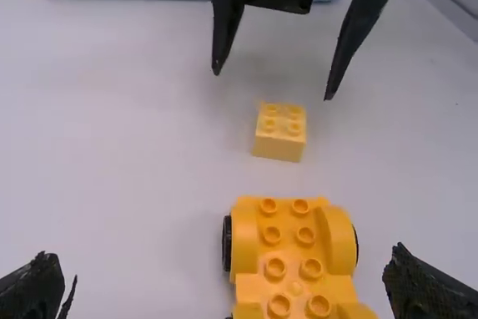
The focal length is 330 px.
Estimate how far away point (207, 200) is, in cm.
19.5
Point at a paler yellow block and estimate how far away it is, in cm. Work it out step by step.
Position in the image: (280, 129)
Edges: (256, 127), (305, 135)
Size in the image = √((305 − 256)² + (135 − 127)²) = 50 px
True size ≈ 3.2 cm
Distance = focal length × true size ÷ size in the image = 330 × 3.2 ÷ 50 = 21.1 cm
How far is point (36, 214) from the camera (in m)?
0.184
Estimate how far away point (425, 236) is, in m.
0.183
